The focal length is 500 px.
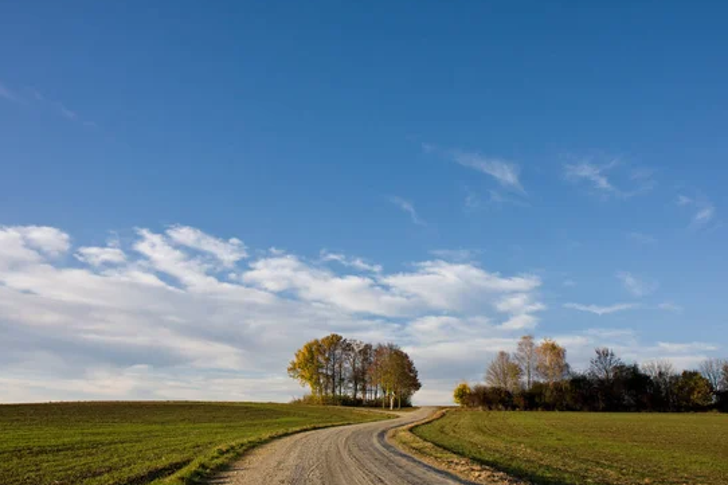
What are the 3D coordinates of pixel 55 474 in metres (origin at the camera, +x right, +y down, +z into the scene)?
(-12.53, 9.50, 20.73)

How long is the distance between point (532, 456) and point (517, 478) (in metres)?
9.91

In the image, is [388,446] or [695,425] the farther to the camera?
[695,425]

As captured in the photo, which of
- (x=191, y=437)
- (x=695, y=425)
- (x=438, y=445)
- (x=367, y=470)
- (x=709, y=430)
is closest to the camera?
(x=367, y=470)

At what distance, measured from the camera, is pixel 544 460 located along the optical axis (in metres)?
25.0

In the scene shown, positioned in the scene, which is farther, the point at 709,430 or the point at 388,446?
the point at 709,430

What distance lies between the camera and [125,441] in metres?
36.4

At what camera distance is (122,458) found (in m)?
26.0

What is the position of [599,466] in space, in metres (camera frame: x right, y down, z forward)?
(10.87, 10.38, 22.72)

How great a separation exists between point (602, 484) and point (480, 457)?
865 cm

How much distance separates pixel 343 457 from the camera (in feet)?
78.3

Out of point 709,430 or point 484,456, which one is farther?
point 709,430

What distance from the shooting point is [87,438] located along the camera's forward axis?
38.1 metres

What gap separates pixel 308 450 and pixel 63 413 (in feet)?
184

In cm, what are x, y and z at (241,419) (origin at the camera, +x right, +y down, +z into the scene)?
(-1656, 2411, 6820)

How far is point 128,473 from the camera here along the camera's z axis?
67.5ft

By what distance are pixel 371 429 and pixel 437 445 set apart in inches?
674

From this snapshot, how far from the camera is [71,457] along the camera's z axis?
2704 centimetres

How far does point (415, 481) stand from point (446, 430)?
32115mm

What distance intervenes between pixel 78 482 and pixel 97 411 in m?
61.3

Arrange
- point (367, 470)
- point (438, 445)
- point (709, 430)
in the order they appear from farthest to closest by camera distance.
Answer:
point (709, 430)
point (438, 445)
point (367, 470)

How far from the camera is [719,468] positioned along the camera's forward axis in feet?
77.0

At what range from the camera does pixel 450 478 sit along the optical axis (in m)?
17.2
